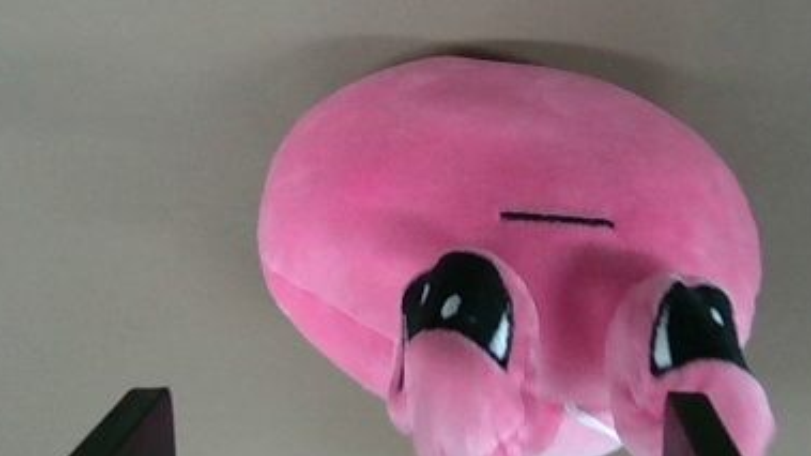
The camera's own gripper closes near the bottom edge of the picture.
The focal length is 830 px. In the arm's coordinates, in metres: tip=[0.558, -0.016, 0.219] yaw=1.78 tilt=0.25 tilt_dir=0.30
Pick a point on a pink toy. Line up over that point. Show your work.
Pink toy: at (510, 245)
Spot straight below the gripper: (424, 319)
Error right in the picture ≈ 0.024 m
Error up in the picture ≈ 0.001 m
Picture right, in the arm's axes = (cos(yaw), sin(yaw)) = (cos(1.78), sin(1.78)) = (-0.208, 0.978)
Picture up, in the arm's axes = (-sin(yaw), cos(yaw)) = (-0.978, -0.208)
Move = error right × picture right + error up × picture up = 0.024 × (-0.208, 0.978) + 0.001 × (-0.978, -0.208) = (-0.006, 0.023) m
Target = tip + move = (0.558, -0.016) + (-0.006, 0.023) = (0.552, 0.007) m
Length of the move = √((-0.006)² + 0.023²) = 0.024 m
Lined up already (within 0.02 m)? 0.024 ≥ 0.02, so no
